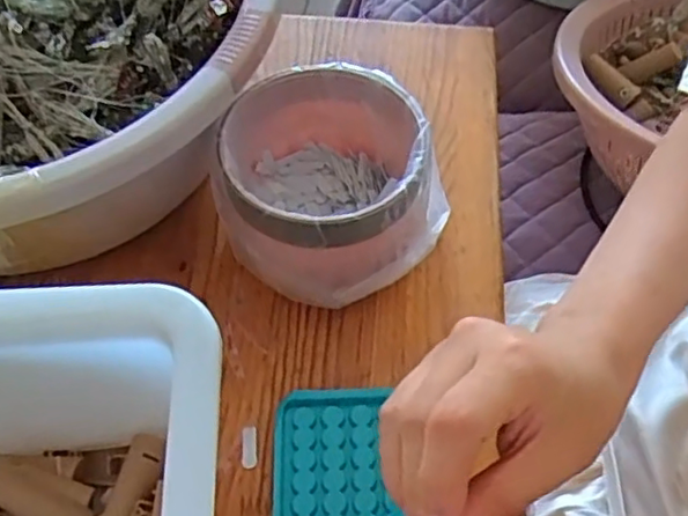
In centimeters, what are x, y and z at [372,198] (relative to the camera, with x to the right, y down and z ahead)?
(1.8, -3.8, 45.9)

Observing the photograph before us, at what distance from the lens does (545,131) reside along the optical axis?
65.0 centimetres

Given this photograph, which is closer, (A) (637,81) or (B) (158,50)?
(B) (158,50)

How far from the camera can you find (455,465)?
0.228 m

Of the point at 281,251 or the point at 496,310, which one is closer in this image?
the point at 281,251

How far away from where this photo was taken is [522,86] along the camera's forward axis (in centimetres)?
70.4

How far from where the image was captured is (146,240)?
0.455 metres

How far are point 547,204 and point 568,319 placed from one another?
305 millimetres

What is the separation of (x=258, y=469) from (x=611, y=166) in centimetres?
34.1

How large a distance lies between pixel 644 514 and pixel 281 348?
8.41 inches

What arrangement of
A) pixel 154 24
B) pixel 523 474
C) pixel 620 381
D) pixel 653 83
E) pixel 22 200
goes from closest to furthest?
pixel 523 474
pixel 620 381
pixel 22 200
pixel 154 24
pixel 653 83

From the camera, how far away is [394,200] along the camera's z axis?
381 mm

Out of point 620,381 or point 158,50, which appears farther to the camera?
point 158,50

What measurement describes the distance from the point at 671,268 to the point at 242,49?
0.235 m

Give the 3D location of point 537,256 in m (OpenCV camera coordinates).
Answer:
(0.153, -0.001, 0.572)

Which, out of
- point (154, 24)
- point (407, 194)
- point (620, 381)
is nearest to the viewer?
point (620, 381)

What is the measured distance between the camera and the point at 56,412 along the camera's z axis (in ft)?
1.164

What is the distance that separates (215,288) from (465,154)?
196 millimetres

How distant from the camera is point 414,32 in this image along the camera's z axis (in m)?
0.570

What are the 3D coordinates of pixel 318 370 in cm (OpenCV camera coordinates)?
(-1.5, 6.5, 41.9)

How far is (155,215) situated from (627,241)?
274 mm

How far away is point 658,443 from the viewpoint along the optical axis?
0.364m

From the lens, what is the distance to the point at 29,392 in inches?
13.43
